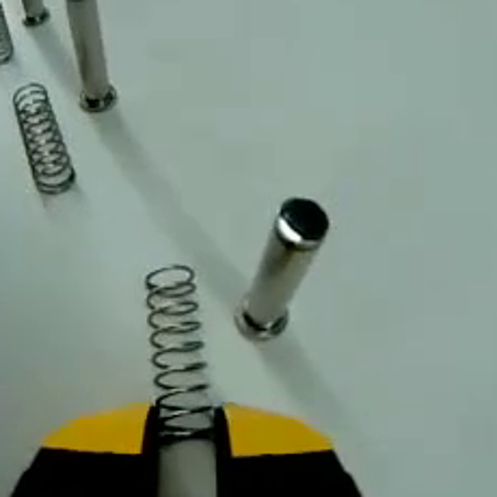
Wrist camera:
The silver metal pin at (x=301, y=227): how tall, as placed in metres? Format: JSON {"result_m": 0.059}
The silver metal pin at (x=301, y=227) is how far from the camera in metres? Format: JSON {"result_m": 0.091}
